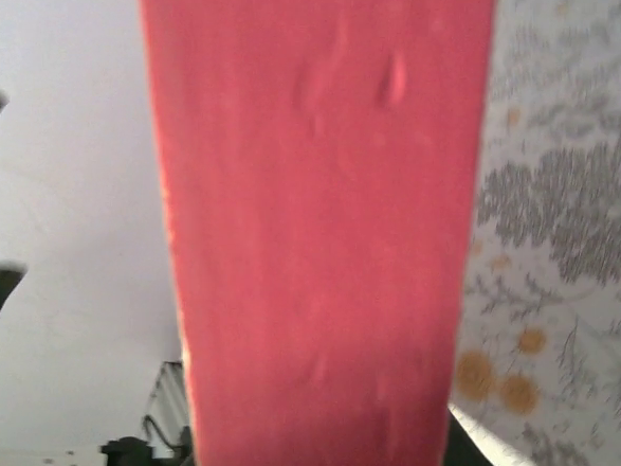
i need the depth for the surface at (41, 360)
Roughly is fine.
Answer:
32 in
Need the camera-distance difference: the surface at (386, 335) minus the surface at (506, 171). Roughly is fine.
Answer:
-13 in
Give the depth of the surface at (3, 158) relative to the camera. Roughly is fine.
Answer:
29 in
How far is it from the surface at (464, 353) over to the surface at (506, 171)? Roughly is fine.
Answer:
6 in
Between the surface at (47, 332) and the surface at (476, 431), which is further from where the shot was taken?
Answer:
The surface at (47, 332)
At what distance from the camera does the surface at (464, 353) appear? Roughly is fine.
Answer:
14 in
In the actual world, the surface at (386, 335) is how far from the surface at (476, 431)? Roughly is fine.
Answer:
13 in
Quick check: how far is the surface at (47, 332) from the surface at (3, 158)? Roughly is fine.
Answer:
12 in
